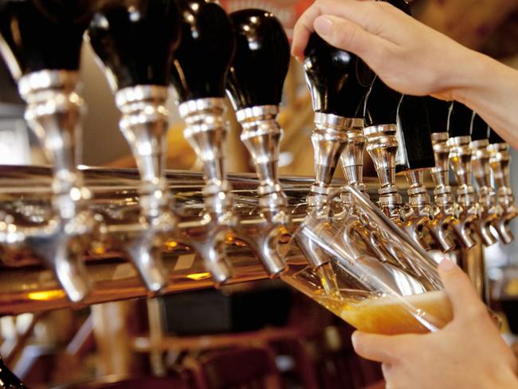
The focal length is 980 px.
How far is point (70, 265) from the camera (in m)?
0.641
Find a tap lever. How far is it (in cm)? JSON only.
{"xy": [260, 117], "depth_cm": 77.9}
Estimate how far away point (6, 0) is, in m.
0.637
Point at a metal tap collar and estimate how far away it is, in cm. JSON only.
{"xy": [47, 81], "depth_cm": 64.6}
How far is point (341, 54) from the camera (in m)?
0.835
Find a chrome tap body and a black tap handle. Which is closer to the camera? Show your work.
Chrome tap body: at (67, 178), depth ≈ 64.3 cm
Black tap handle: at (257, 60), depth ≈ 78.7 cm
Depths: 64.3 < 78.7
Closer: chrome tap body
